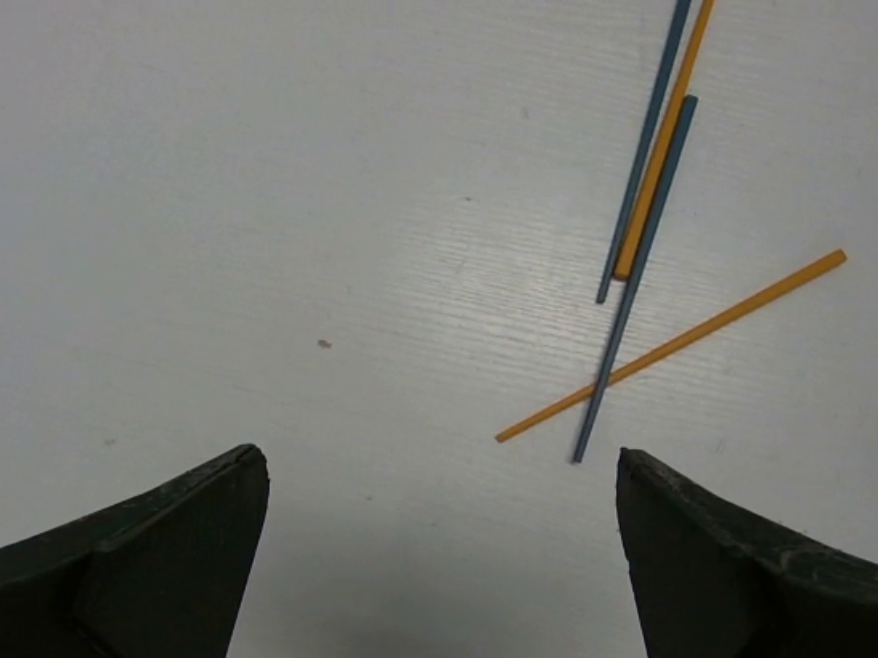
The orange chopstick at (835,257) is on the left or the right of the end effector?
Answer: right
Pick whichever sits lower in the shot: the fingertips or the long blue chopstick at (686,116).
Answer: The fingertips.
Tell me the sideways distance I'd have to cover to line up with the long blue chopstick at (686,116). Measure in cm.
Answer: 11.3 to the right
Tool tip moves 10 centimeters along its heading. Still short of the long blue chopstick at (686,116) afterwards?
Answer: Yes.
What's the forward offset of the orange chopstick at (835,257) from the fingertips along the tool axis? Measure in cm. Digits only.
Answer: 15.9
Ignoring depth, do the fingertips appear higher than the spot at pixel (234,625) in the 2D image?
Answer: Yes.
